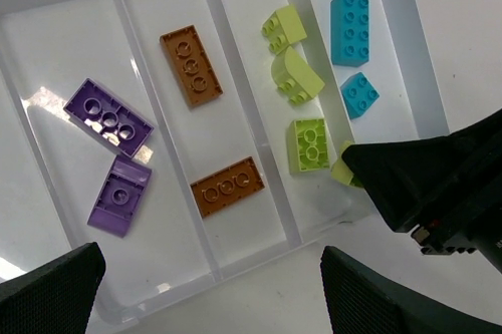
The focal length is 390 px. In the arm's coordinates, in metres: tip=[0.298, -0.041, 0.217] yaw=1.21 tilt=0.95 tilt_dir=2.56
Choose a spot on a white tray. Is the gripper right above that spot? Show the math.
White tray: at (4, 177)
Spot straight below the gripper: (152, 231)
Gap right in the image ~ -0.118 m
Gap up in the image ~ 0.043 m
Image right, in the arm's axes = (cos(yaw), sin(yaw)) = (cos(1.21), sin(1.21)) = (0.353, 0.936)
Image up, in the arm's axes = (-sin(yaw), cos(yaw)) = (-0.936, 0.353)
Move = gap right * image right + gap up * image up = -0.118 * (0.353, 0.936) + 0.043 * (-0.936, 0.353) = (-0.082, -0.095) m
Target = tip + move = (0.298, -0.041) + (-0.082, -0.095) = (0.216, -0.136) m
Distance to move = sqrt((-0.082)**2 + (-0.095)**2) = 0.125 m
Lined up (within 0.02 m)? 0.125 >= 0.02, so no
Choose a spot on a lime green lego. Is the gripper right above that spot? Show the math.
Lime green lego: at (294, 77)
Spot straight below the gripper: (152, 231)
Gap right in the image ~ 0.118 m
Gap up in the image ~ 0.138 m
Image right, in the arm's axes = (cos(yaw), sin(yaw)) = (cos(1.21), sin(1.21)) = (0.353, 0.936)
Image up, in the arm's axes = (-sin(yaw), cos(yaw)) = (-0.936, 0.353)
Move = gap right * image right + gap up * image up = 0.118 * (0.353, 0.936) + 0.138 * (-0.936, 0.353) = (-0.088, 0.159) m
Target = tip + move = (0.298, -0.041) + (-0.088, 0.159) = (0.210, 0.118) m
Distance to move = sqrt((-0.088)**2 + 0.159**2) = 0.182 m
Lined up (within 0.02 m)? 0.182 >= 0.02, so no
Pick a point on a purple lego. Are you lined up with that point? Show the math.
Purple lego: at (98, 112)
Spot straight below the gripper: (152, 231)
Gap right in the image ~ -0.046 m
Gap up in the image ~ 0.094 m
Image right, in the arm's axes = (cos(yaw), sin(yaw)) = (cos(1.21), sin(1.21)) = (0.353, 0.936)
Image up, in the arm's axes = (-sin(yaw), cos(yaw)) = (-0.936, 0.353)
Move = gap right * image right + gap up * image up = -0.046 * (0.353, 0.936) + 0.094 * (-0.936, 0.353) = (-0.104, -0.010) m
Target = tip + move = (0.298, -0.041) + (-0.104, -0.010) = (0.194, -0.051) m
Distance to move = sqrt((-0.104)**2 + (-0.010)**2) = 0.104 m
Lined up (within 0.02 m)? 0.104 >= 0.02, so no
